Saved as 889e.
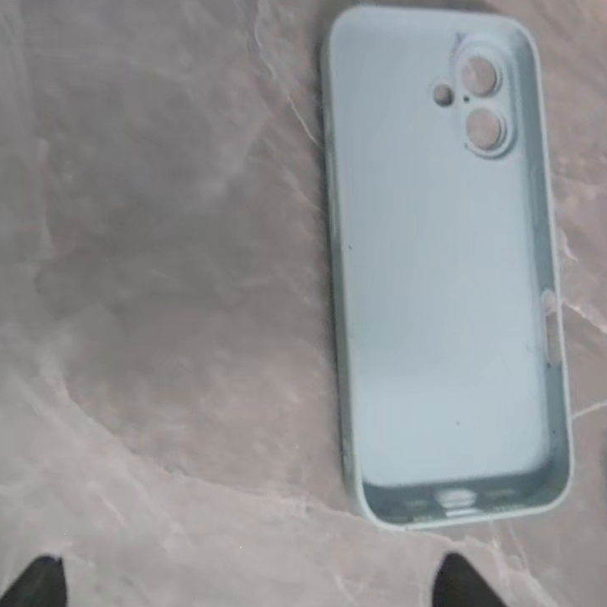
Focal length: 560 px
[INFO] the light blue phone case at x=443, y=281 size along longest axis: 16.0 cm.
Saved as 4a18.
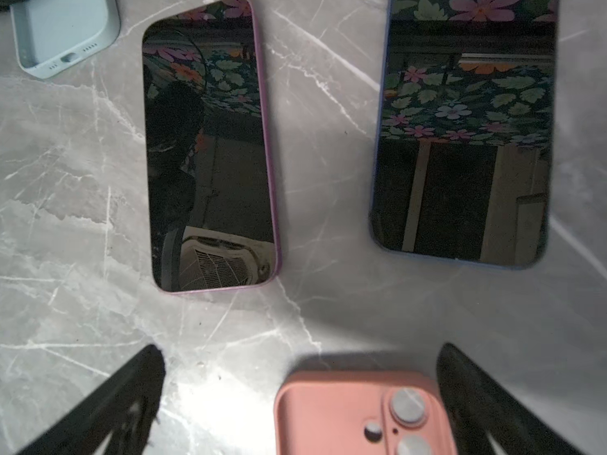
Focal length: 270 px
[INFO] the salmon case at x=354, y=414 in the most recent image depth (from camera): 12.3 cm.
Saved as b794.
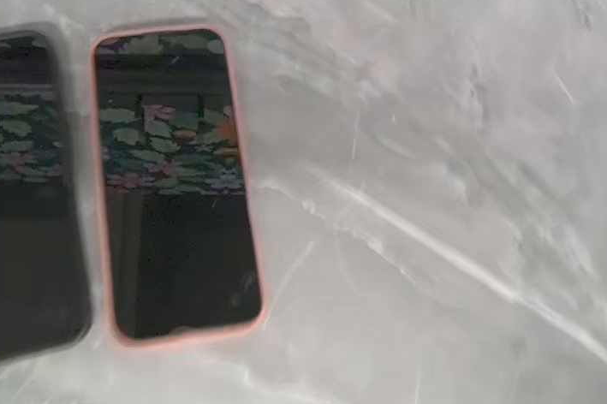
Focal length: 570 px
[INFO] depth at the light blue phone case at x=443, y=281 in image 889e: 18.4 cm.
